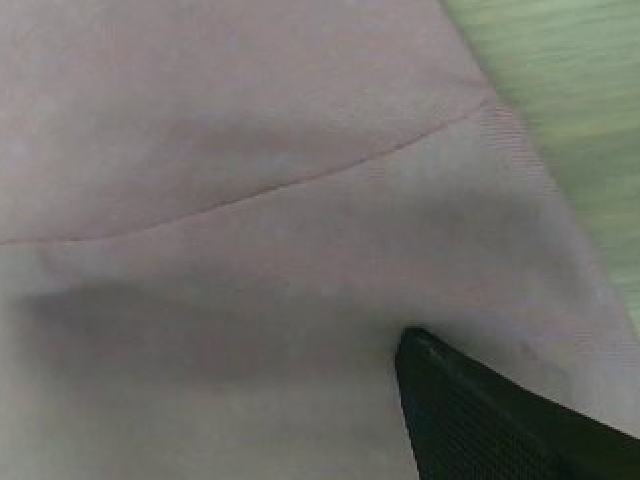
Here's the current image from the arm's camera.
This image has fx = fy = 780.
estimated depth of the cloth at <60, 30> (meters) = 0.146
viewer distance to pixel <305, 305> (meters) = 0.156
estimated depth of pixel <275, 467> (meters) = 0.165
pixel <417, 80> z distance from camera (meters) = 0.145
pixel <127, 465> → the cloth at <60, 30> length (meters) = 0.094
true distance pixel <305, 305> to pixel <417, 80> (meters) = 0.048
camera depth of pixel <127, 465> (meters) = 0.167
